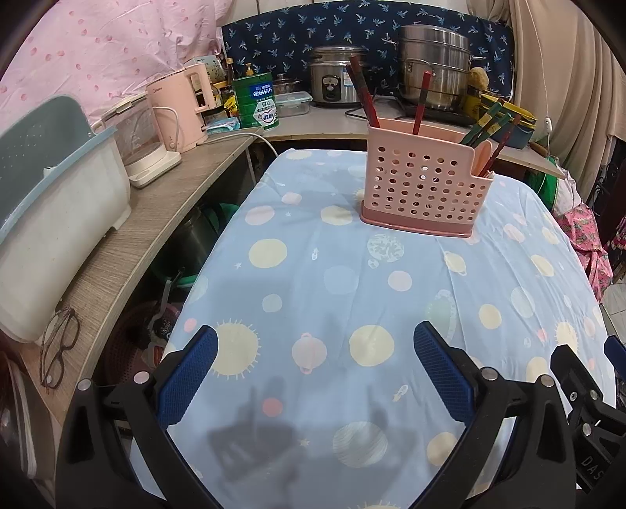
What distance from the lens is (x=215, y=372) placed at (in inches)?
8.39

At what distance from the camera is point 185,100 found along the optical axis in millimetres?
485

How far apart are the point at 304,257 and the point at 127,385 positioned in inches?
10.46

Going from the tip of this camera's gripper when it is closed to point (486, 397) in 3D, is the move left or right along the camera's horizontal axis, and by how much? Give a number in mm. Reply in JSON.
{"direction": "right", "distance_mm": 54}

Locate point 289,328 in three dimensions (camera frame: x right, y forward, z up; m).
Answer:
(-0.025, 0.246, -0.079)

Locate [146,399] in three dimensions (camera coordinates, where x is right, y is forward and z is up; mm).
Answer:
(-52, 51, -46)

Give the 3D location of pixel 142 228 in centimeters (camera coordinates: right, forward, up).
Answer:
(-28.9, 32.9, 4.4)

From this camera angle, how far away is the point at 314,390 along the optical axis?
200 millimetres

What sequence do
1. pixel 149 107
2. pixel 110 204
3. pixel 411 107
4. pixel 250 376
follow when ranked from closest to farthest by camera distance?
pixel 250 376, pixel 110 204, pixel 149 107, pixel 411 107

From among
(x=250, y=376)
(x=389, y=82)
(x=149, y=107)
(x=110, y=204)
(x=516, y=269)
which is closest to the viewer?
(x=250, y=376)

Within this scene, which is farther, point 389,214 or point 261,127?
point 261,127

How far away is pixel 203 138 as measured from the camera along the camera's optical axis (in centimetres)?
59.6

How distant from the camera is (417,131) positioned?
233mm

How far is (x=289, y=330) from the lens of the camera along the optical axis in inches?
9.62

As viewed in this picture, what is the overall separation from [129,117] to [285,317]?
685 mm

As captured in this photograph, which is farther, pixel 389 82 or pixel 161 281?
pixel 389 82

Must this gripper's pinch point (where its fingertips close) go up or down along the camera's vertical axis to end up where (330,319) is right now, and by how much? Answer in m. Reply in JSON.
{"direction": "down", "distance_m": 0.035}

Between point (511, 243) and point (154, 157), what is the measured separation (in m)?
0.772

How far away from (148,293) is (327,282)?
545 mm

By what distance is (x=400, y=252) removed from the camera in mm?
306

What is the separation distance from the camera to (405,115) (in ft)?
2.348

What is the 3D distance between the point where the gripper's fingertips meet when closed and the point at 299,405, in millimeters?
121

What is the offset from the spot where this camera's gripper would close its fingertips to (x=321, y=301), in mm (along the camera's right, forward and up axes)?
(9, 136, -18)

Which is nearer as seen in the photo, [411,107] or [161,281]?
[161,281]

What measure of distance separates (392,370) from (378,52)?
1.214 metres

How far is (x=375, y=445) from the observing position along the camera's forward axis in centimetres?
15.7

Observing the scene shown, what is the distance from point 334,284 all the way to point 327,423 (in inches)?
6.17
